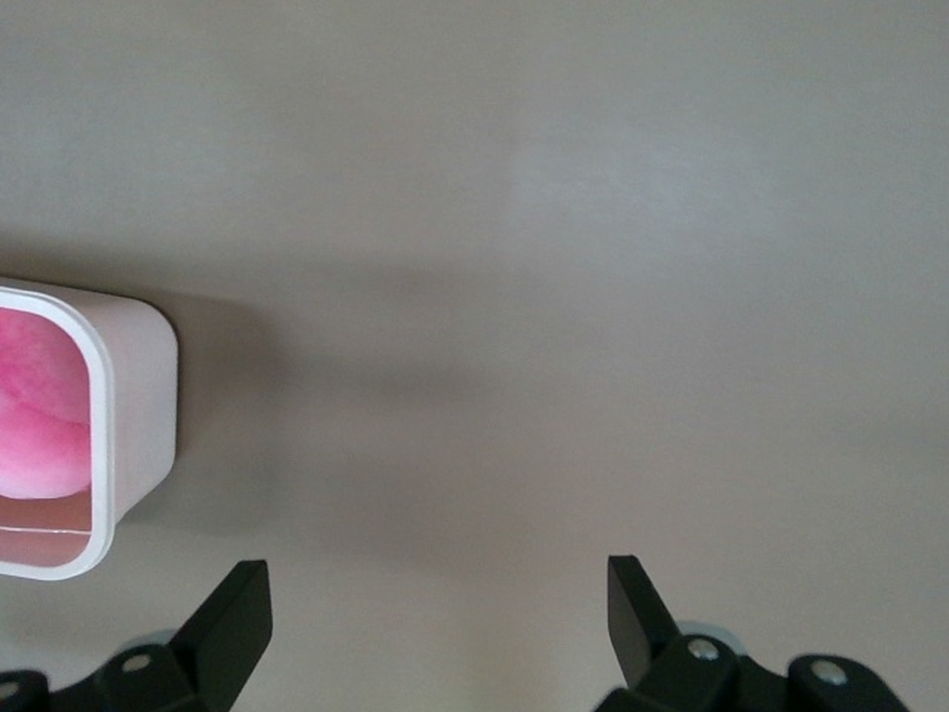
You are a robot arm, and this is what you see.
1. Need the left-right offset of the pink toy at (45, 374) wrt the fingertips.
left by 33.0 centimeters
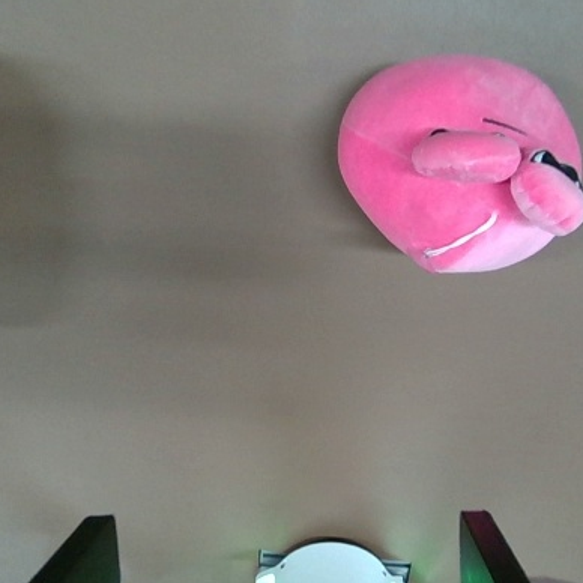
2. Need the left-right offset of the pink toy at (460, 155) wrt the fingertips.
right by 8.9 centimeters
